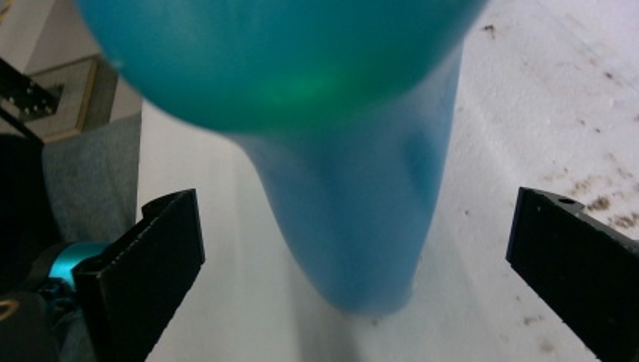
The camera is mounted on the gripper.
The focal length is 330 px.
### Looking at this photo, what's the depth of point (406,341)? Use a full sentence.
The estimated depth of point (406,341) from the camera is 141 mm.

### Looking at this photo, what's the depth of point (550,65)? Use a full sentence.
The estimated depth of point (550,65) from the camera is 197 mm.

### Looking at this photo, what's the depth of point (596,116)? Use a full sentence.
The estimated depth of point (596,116) from the camera is 176 mm.

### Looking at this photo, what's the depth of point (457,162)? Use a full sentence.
The estimated depth of point (457,162) from the camera is 178 mm.

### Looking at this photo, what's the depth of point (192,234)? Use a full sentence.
The estimated depth of point (192,234) from the camera is 97 mm.

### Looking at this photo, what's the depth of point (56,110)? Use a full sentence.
The estimated depth of point (56,110) from the camera is 1223 mm.

